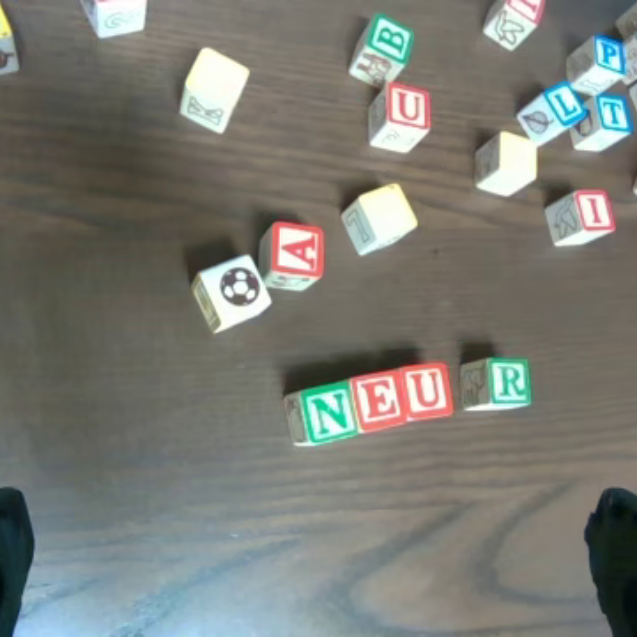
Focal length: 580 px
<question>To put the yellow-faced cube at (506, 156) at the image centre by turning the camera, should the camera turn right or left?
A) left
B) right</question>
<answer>B</answer>
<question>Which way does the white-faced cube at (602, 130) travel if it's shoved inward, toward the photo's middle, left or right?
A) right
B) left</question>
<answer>B</answer>
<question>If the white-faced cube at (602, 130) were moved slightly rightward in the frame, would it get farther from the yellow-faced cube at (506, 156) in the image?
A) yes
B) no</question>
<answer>A</answer>
